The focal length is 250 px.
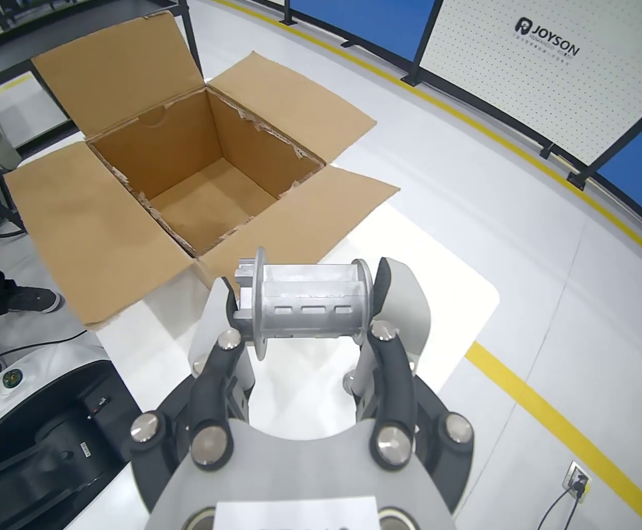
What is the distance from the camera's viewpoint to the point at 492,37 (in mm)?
1515

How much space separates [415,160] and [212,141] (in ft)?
4.63

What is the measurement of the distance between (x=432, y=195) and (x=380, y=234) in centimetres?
112.6

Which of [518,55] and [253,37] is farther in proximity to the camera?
[253,37]

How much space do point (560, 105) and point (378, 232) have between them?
2029 millimetres

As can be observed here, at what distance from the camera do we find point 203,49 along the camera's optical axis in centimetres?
200.3

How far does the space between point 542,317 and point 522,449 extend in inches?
24.36

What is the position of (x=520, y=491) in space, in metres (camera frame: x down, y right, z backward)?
(0.780, 0.689, -0.782)

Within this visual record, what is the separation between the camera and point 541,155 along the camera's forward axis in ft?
5.82

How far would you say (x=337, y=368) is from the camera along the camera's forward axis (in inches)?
15.49

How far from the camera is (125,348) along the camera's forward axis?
36.6 cm

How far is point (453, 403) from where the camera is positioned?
89.9 cm

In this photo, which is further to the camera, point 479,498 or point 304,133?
point 479,498

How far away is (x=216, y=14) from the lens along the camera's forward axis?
241.4cm

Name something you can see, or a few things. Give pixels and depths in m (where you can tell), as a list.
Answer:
- spool (311, 307)
- box (197, 164): 0.538 m

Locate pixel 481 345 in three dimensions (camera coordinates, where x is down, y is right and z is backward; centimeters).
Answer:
(35.0, 68.0, -104.1)

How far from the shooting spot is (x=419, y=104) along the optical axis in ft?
6.29

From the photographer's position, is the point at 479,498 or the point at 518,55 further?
the point at 518,55
